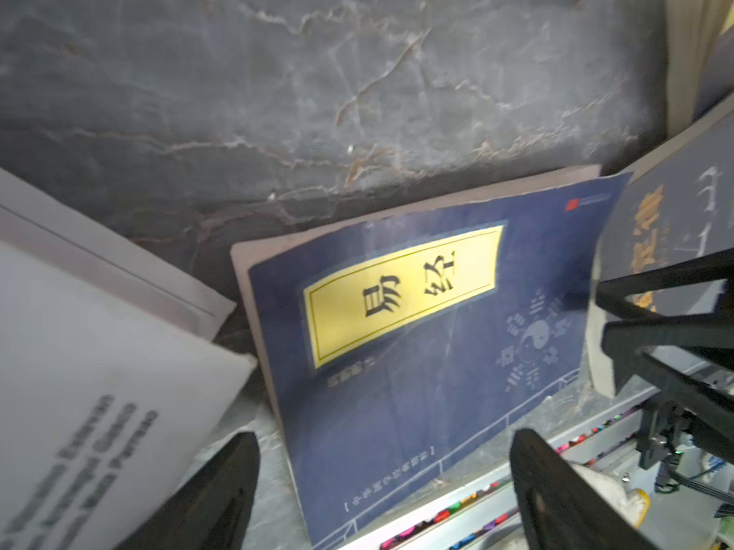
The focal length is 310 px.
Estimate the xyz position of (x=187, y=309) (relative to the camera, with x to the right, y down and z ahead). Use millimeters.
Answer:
(-58, 11, 104)

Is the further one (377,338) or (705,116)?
(705,116)

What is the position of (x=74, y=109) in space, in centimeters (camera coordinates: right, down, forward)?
(-7.6, -4.1, 8.4)

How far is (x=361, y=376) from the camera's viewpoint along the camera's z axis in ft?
0.413

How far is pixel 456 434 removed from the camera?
16.2cm

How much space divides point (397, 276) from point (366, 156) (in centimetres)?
4.5

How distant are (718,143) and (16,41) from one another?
0.344 metres

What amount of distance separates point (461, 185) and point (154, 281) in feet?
0.415

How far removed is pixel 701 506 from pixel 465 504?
1.755ft

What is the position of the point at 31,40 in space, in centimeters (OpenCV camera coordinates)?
(-8.2, -5.3, 7.9)

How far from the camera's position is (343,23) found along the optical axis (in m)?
0.109

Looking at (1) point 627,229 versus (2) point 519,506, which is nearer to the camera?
(2) point 519,506

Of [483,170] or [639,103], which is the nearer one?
[483,170]

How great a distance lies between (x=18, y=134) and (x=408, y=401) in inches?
5.88

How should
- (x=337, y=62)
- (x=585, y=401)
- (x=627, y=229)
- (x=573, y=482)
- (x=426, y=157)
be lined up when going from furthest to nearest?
(x=585, y=401) > (x=627, y=229) > (x=426, y=157) > (x=337, y=62) > (x=573, y=482)

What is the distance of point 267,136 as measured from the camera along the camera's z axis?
10.5 centimetres

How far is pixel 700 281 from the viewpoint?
15.9cm

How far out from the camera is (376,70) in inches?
4.62

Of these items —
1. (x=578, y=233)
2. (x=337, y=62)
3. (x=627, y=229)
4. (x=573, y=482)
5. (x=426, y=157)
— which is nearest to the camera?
(x=573, y=482)

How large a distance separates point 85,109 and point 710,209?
1.151 feet

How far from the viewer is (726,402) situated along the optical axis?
12.8cm

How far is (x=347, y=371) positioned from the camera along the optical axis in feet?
0.397

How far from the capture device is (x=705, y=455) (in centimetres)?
39.2
